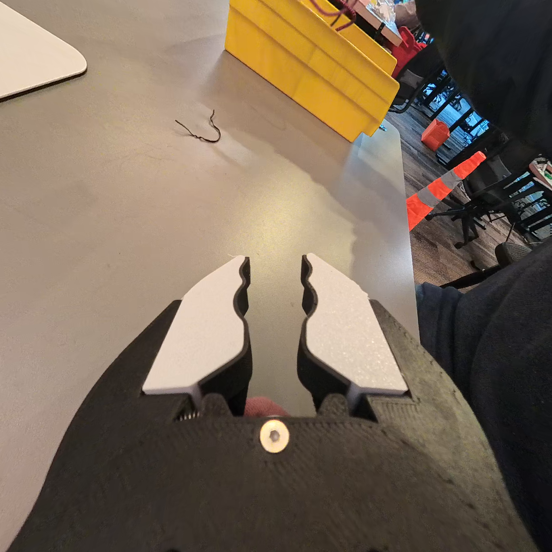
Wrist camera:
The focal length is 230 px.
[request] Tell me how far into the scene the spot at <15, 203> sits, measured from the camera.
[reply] 14.1 cm
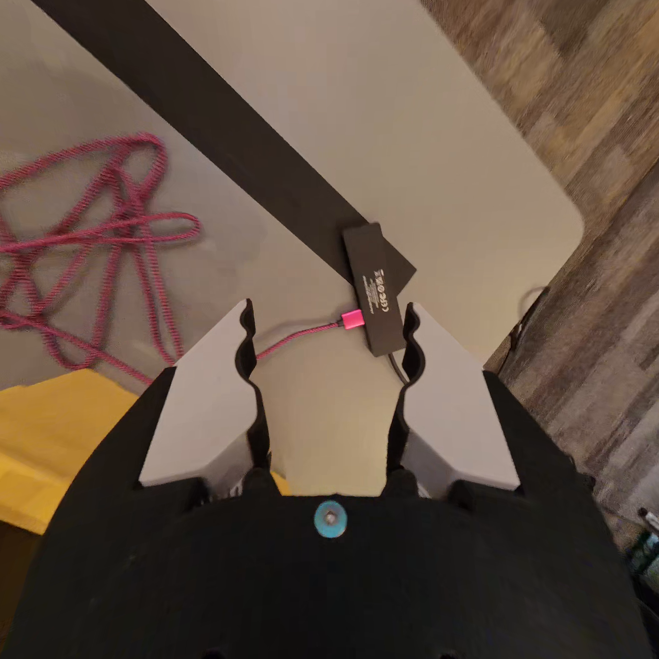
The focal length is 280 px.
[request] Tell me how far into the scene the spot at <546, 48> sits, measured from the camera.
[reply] 92.4 cm
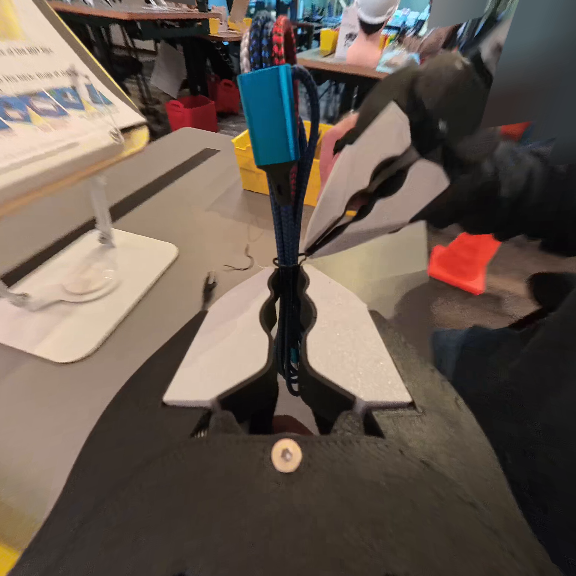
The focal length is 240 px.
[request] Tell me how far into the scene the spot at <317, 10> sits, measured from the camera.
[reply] 498.4 cm
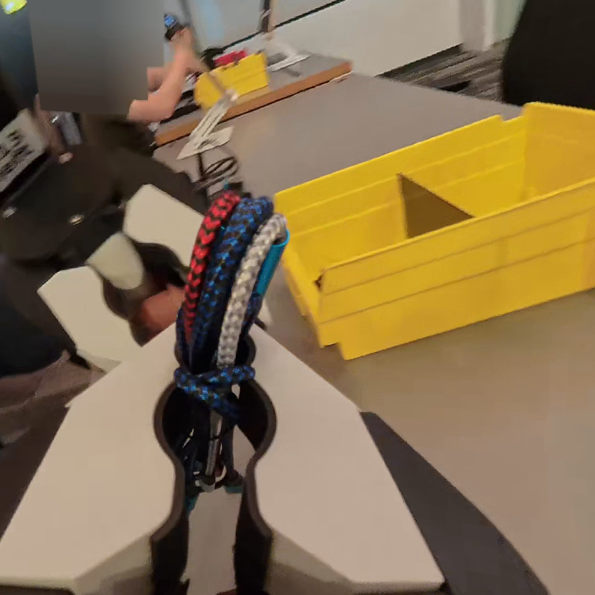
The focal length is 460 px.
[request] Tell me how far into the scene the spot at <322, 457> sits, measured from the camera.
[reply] 8.3 cm
